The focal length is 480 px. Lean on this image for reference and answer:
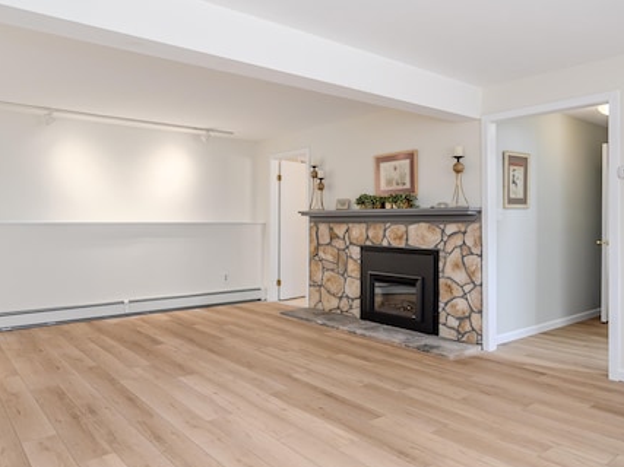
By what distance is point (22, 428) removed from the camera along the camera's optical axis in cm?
258

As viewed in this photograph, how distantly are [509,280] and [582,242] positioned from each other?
162 cm

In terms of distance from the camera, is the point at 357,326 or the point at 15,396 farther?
the point at 357,326

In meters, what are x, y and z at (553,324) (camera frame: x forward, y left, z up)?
(5.34, -2.54, -0.96)

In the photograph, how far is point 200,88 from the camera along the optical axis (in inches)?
163

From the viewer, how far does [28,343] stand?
14.2 ft

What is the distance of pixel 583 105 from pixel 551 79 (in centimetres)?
35

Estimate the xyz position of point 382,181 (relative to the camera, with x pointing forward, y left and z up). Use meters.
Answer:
(5.24, -0.75, 0.57)

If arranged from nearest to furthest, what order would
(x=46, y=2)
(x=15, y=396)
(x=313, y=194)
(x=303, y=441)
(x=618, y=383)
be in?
(x=46, y=2) < (x=303, y=441) < (x=15, y=396) < (x=618, y=383) < (x=313, y=194)

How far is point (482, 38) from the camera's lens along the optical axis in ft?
10.6

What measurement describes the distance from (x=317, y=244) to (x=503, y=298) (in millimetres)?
2186

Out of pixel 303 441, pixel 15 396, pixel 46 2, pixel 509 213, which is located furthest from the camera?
pixel 509 213

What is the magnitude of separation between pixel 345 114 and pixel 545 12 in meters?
2.68

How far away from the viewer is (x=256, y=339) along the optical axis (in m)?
4.65

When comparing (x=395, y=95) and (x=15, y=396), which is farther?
(x=395, y=95)

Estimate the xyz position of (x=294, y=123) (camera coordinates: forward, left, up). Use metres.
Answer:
(5.75, 0.22, 1.33)

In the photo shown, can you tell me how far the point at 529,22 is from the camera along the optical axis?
2978 mm

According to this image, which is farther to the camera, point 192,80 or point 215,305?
point 215,305

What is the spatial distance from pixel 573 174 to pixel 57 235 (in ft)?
19.1

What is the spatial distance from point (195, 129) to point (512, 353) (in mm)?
4355

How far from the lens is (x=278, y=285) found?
6.89 metres

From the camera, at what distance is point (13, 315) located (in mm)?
4925

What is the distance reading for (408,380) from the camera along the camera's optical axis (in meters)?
3.53
